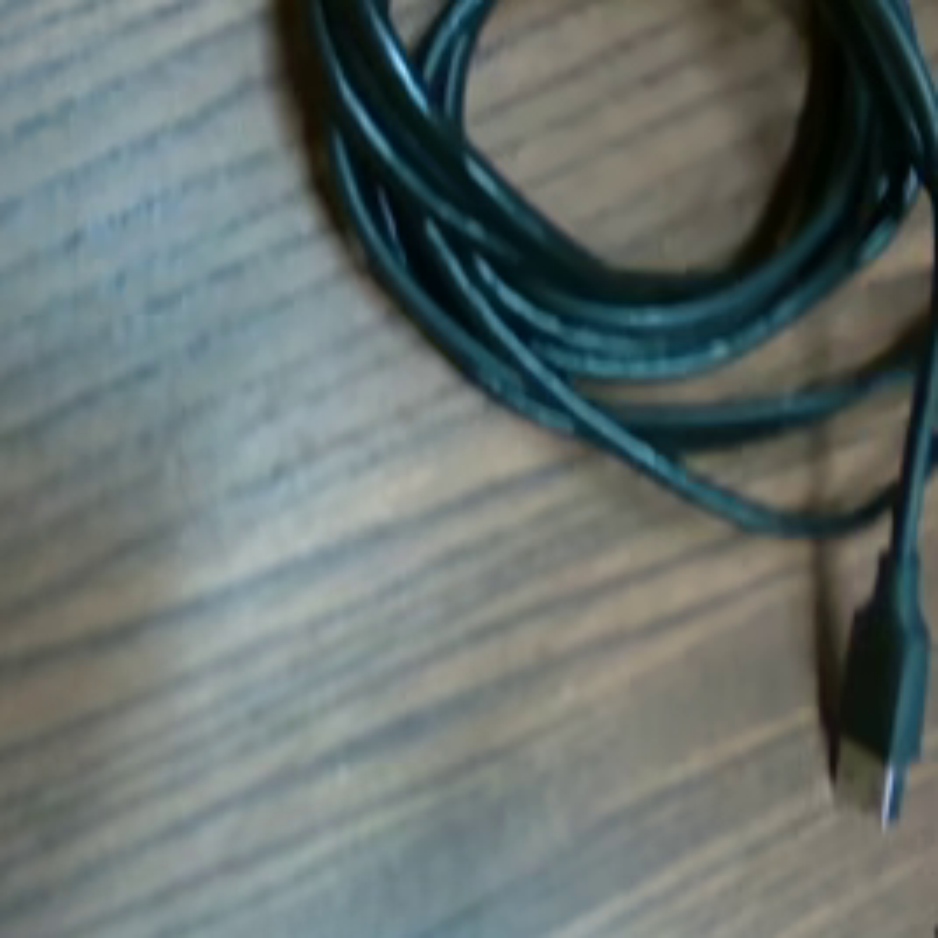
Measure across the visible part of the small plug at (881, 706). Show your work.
Physical size ≈ 4.8 cm
Edge pixels: (870, 808), (899, 551)
Size in pixels = √((899 − 870)² + (808 − 551)²) = 259 px
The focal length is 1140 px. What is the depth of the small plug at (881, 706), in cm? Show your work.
Distance = focal length × physical size ÷ size in pixels = 1140 × 4.8 ÷ 259 = 21.1 cm
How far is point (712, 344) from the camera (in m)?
0.188
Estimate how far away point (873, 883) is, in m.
0.214
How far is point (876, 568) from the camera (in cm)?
20.0
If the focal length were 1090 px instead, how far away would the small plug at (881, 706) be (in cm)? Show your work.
Distance = focal length × physical size ÷ size in pixels = 1090 × 4.8 ÷ 259 = 20.2 cm
